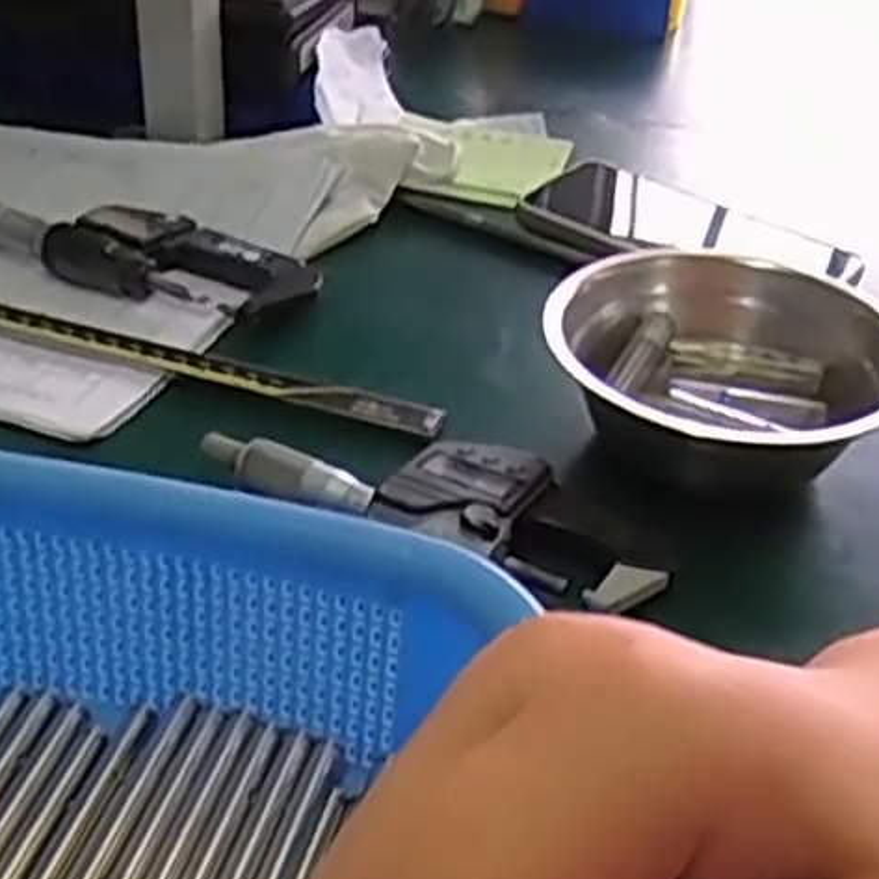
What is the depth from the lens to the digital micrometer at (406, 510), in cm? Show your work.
Opposite edges: (207, 432), (646, 602)
Physical size parallel to the image plane ≈ 15.2 cm
Apparent size = √((646 − 207)² + (602 − 432)²) = 471 px
Focal length ≈ 1240 px
Distance from the camera = focal length × physical size / apparent size = 1240 × 15.2 / 471 = 40.0 cm
